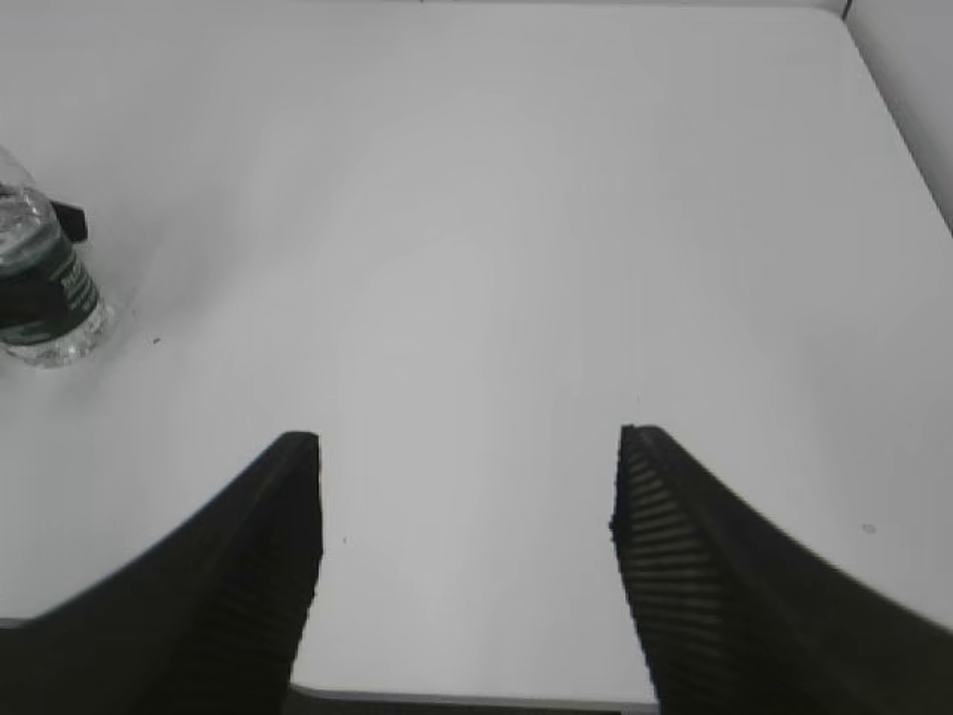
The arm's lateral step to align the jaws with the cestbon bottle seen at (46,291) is 21.8cm left.
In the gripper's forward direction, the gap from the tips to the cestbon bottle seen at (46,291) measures 26.5cm.
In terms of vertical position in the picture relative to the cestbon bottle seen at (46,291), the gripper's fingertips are further down.
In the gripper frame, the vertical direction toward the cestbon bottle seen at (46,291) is down.
